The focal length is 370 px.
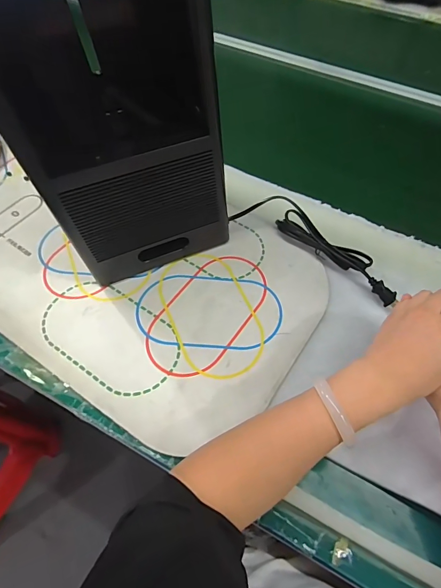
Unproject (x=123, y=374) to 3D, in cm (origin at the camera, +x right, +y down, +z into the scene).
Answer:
(-11.1, 9.4, 46.1)

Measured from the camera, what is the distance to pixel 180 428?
42.4cm

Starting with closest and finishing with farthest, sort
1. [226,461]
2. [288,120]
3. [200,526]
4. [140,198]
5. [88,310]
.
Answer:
1. [200,526]
2. [226,461]
3. [140,198]
4. [88,310]
5. [288,120]

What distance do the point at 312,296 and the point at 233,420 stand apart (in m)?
0.186

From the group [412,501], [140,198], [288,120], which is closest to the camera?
[412,501]

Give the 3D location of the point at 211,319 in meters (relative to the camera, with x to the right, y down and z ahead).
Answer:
(-0.009, 0.031, 0.488)

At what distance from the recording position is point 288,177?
1.147m

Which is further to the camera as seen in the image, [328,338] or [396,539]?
[328,338]

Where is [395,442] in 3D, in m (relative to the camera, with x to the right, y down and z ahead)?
(0.189, 0.158, 0.386)

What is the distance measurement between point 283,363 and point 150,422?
164 mm

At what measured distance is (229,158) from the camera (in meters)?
1.223

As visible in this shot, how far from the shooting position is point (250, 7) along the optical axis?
142.5 centimetres

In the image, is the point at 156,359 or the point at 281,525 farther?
the point at 156,359

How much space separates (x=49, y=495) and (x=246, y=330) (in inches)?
36.93

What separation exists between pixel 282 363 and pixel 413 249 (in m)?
0.265

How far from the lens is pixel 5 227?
593 millimetres

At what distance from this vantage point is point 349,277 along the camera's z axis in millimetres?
501

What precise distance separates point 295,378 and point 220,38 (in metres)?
0.925

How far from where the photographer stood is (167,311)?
1.632 ft

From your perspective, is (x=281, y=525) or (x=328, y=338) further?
(x=328, y=338)

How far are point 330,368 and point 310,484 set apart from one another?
0.124 meters

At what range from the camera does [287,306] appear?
0.488 m

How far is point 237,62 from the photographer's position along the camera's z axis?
0.980 metres
